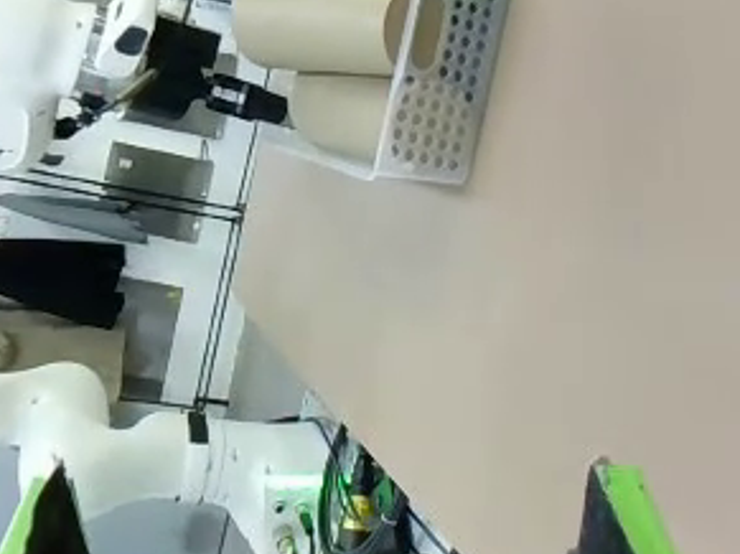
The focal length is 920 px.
From the lens, the spot at pixel column 532, row 509 is about 19 in away.
Of the two, the spot at pixel column 225, row 298 and the spot at pixel column 400, row 458, the one nearest the camera is the spot at pixel column 400, row 458.
The real-world distance between the spot at pixel column 494, row 418 and the spot at pixel column 225, row 298 is approximately 153 in.
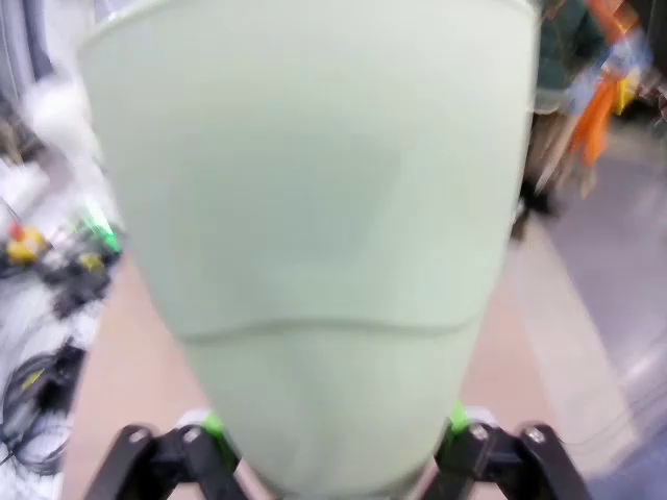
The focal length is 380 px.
From the lens, the spot at pixel column 52, row 423 is about 18 in away.
Of the two, the spot at pixel column 29, row 411 and the spot at pixel column 568, row 331, the one nearest the camera is the spot at pixel column 29, row 411.
The real-world distance between the spot at pixel column 52, row 423 and the spot at pixel column 568, row 331 is approximately 73 in.
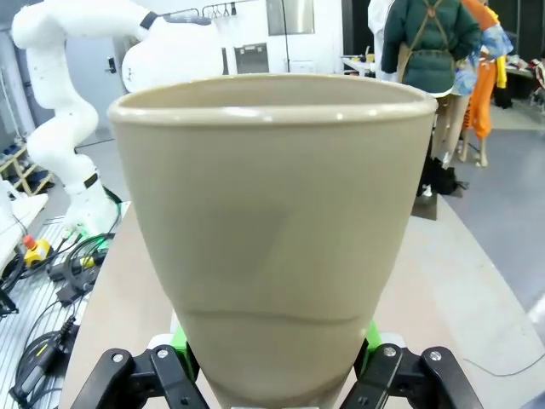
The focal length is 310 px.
From the lens, the spot at pixel column 528, row 222 is about 69 in away.
Of the two, the spot at pixel column 283, row 23 and the spot at pixel column 92, row 323, the one nearest the camera is the spot at pixel column 92, row 323.
The real-world distance between the spot at pixel column 495, row 246 and the spot at pixel column 283, row 23 is approximately 127 in.
